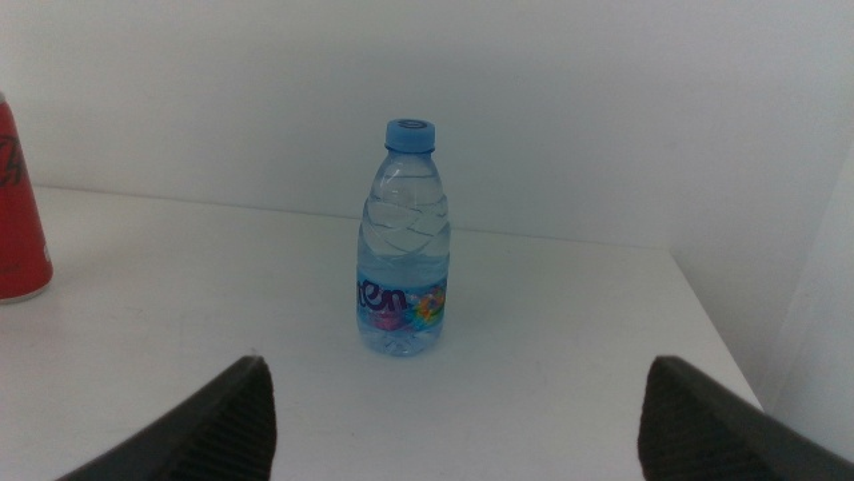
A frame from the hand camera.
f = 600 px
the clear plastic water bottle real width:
6.2 cm
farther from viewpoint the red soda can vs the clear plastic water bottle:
The red soda can
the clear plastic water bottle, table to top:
16.8 cm
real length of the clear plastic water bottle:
16.5 cm
